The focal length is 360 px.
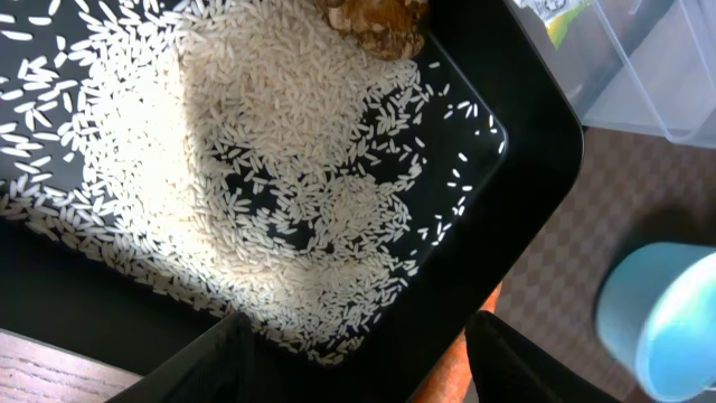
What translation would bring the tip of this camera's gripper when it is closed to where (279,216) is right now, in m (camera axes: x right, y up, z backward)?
(-0.036, 0.027, -0.070)

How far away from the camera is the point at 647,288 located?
255 mm

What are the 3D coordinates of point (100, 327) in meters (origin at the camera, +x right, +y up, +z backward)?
(-0.089, -0.043, -0.123)

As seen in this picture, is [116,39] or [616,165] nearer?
[116,39]

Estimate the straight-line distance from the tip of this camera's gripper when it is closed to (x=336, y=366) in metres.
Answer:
0.12

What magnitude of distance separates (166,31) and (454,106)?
0.13 meters

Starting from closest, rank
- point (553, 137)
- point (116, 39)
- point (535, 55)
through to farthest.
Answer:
point (116, 39)
point (535, 55)
point (553, 137)

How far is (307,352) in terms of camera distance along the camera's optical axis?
0.19 metres

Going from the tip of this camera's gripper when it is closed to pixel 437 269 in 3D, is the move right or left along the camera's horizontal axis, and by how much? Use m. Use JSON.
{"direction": "right", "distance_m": 0.044}

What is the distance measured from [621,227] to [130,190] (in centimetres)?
31.2

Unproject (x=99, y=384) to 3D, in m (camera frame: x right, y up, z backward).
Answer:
(-0.116, -0.080, -0.159)

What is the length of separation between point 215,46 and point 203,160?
0.144 feet

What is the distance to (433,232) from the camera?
0.20 meters

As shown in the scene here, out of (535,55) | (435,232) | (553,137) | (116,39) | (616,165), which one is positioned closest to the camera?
(116,39)

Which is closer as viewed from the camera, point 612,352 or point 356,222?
point 356,222

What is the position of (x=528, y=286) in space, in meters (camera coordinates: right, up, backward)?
(0.114, -0.057, -0.246)

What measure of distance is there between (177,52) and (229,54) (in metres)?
0.02

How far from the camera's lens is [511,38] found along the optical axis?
14.7 cm

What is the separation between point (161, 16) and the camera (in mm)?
127

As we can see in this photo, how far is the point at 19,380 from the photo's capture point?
0.15 metres

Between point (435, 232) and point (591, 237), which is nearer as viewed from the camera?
point (435, 232)

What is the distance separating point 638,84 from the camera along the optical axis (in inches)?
7.75

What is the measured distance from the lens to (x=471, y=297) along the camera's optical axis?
0.18m

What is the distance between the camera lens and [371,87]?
0.539 ft

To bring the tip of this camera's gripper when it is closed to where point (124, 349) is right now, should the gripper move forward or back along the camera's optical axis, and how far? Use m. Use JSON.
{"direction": "forward", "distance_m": 0.028}

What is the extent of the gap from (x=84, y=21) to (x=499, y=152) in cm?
19.3
